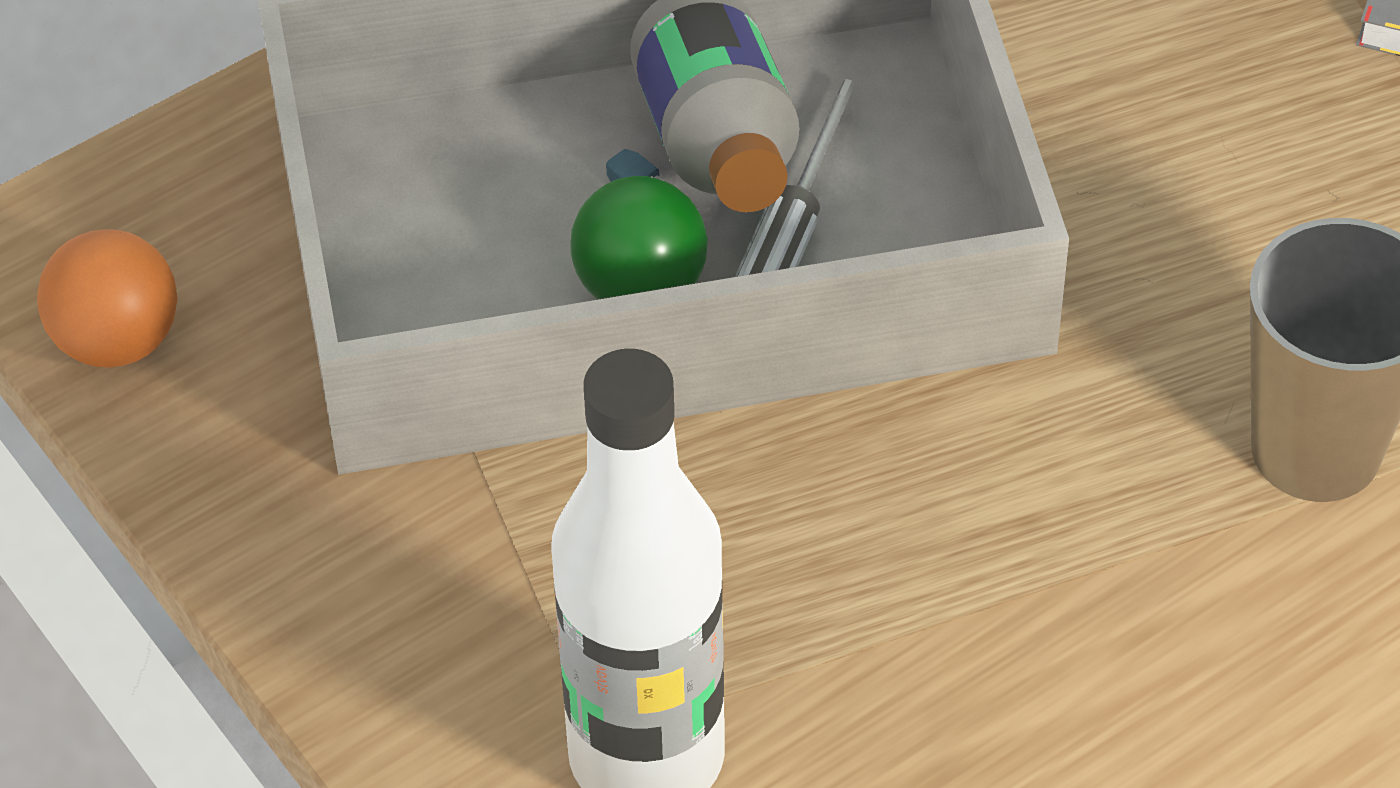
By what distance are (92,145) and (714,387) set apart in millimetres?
309

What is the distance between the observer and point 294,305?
5.009 feet

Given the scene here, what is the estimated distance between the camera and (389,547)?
57.15 inches

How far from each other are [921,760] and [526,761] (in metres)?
0.151

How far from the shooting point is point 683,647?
128.9cm

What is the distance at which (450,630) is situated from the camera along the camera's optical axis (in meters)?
1.427

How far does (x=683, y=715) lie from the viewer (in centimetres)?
132.5

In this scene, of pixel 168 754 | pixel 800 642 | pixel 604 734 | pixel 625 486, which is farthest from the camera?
pixel 800 642

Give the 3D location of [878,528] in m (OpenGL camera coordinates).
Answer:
(0.071, -0.054, -1.453)

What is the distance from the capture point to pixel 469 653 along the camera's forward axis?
4.661 feet

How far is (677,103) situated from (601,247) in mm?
70

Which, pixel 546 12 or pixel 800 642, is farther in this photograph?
pixel 546 12

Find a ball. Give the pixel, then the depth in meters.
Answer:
(107, 298), 1.466 meters

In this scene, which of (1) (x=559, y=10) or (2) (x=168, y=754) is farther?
(1) (x=559, y=10)

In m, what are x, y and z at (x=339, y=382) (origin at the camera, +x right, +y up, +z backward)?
(-0.141, 0.005, -1.425)

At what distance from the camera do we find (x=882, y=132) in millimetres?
1575

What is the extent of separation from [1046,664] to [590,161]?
1.031 feet

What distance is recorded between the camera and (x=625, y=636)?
1.276 metres
